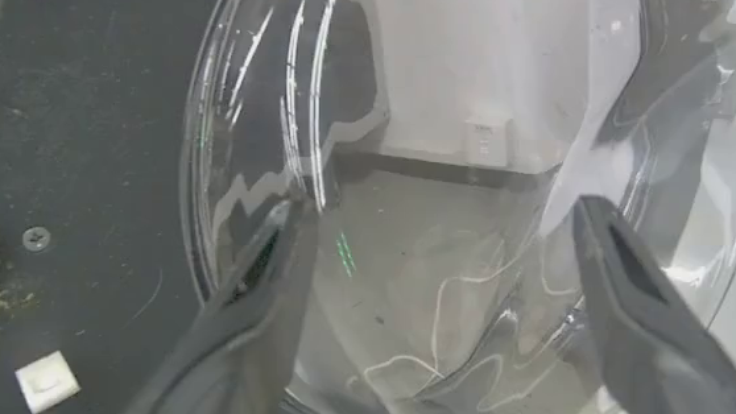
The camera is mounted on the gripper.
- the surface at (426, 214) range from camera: 9.7 in
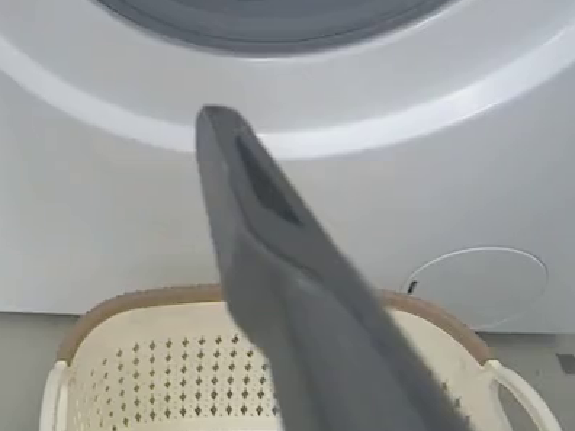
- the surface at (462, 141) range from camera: 21.7 in
